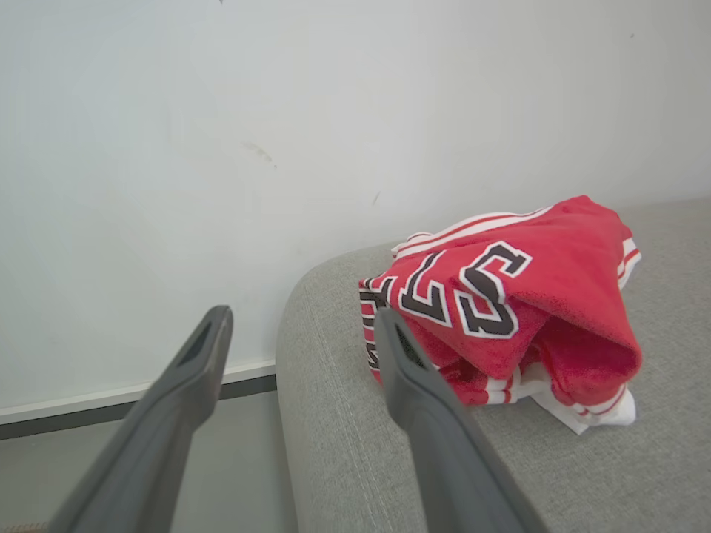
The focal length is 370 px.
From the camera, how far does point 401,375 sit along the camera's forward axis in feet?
0.272

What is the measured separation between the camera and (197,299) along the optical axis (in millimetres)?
524

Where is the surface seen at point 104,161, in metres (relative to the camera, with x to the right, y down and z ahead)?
(-0.303, -0.128, 0.406)

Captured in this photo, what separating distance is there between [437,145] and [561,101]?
18.6cm

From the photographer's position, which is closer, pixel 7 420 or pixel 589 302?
pixel 589 302

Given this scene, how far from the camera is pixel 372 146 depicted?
505 mm

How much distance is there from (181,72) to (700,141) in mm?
810

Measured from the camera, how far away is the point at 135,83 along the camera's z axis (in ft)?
1.260

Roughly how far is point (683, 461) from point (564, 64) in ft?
1.693

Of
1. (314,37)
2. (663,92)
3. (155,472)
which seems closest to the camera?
(155,472)

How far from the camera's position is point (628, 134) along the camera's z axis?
609 millimetres

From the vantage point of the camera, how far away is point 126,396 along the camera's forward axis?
55.1 cm

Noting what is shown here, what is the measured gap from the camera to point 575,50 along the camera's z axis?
52.2 cm

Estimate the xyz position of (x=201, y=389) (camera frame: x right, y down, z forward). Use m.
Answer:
(-0.035, 0.028, 0.076)

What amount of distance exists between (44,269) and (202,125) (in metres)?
0.290

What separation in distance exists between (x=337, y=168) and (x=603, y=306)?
15.72 inches

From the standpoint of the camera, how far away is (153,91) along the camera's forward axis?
39.4 centimetres

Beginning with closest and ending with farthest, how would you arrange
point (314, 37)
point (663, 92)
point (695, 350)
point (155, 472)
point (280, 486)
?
point (155, 472) → point (695, 350) → point (314, 37) → point (280, 486) → point (663, 92)

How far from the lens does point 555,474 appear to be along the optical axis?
18.1 centimetres

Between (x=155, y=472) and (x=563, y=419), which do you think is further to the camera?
(x=563, y=419)

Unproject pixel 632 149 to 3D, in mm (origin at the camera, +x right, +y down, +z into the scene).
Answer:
(434, -183, 625)

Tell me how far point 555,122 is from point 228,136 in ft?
1.509

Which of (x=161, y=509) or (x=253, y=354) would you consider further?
(x=253, y=354)
